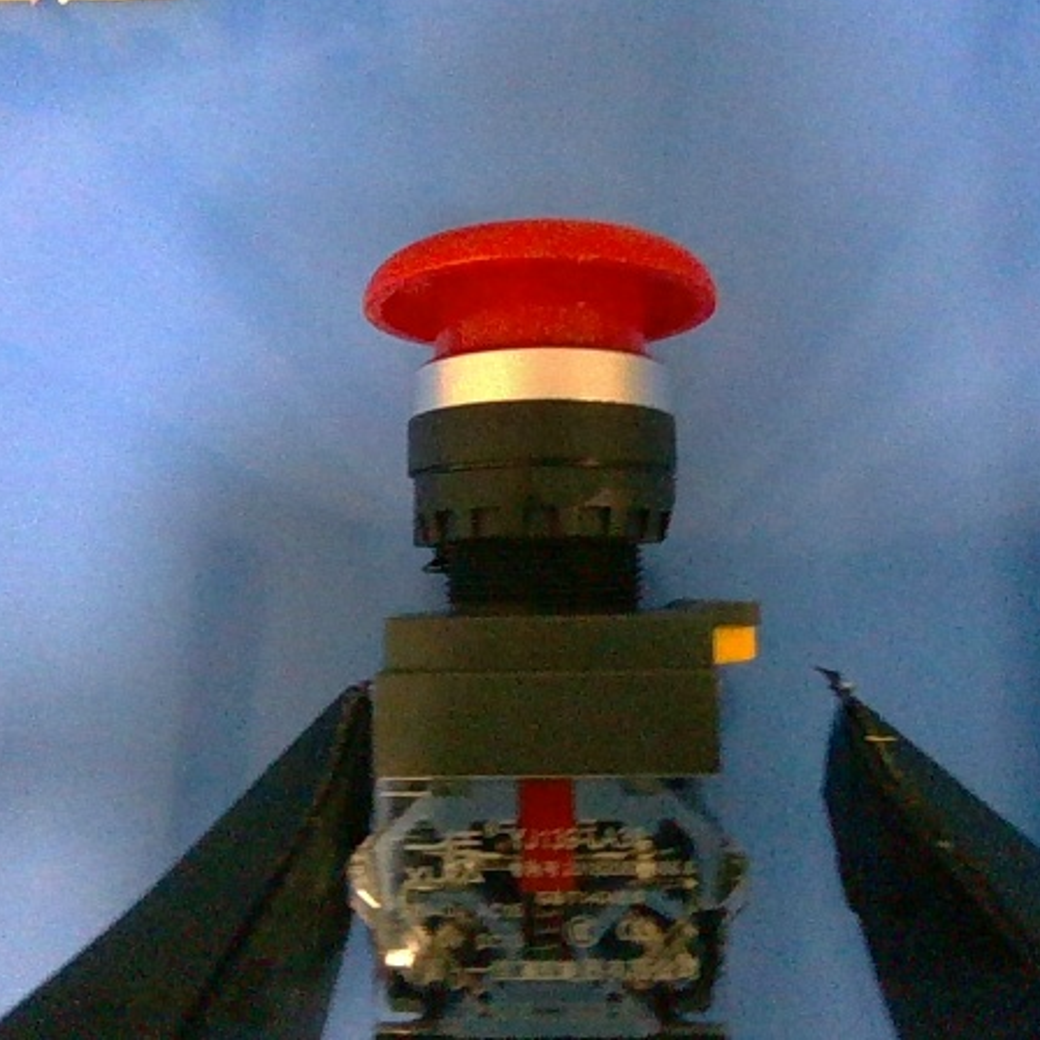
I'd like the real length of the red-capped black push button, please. roughly 33 mm
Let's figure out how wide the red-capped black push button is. roughly 12 mm
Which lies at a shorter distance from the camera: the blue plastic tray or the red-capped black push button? the red-capped black push button
